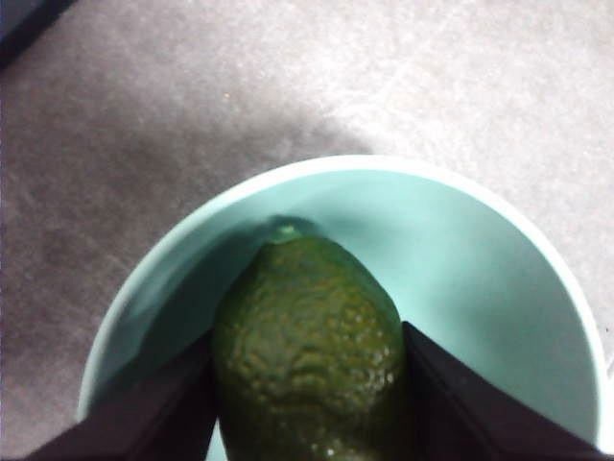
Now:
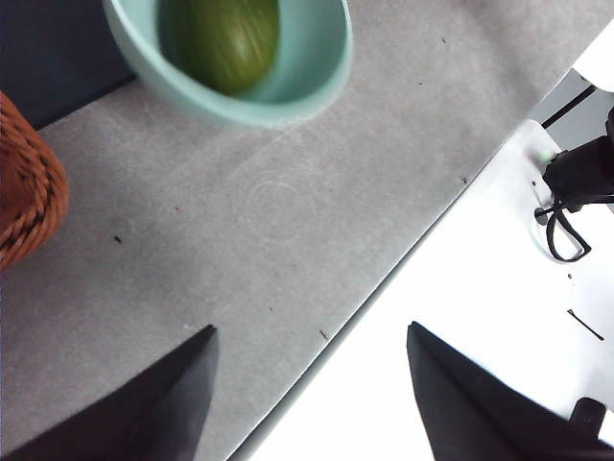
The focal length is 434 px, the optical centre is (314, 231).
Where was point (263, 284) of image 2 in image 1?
out of view
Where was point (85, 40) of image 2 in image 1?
out of view
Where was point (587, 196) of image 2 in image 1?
out of view
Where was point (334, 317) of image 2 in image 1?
out of view
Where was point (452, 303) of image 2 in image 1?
out of view
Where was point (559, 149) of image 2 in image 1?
out of view
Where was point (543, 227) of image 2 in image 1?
out of view
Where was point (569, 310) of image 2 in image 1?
out of view
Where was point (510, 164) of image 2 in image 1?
out of view
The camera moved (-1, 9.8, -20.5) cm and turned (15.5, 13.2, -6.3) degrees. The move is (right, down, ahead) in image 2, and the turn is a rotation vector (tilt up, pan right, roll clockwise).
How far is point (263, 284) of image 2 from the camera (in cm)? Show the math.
In image 1: out of view, so can't triangulate
Estimated depth ≈ 32.1 cm
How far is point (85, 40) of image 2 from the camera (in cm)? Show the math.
In image 1: out of view, so can't triangulate
Estimated depth ≈ 30.9 cm
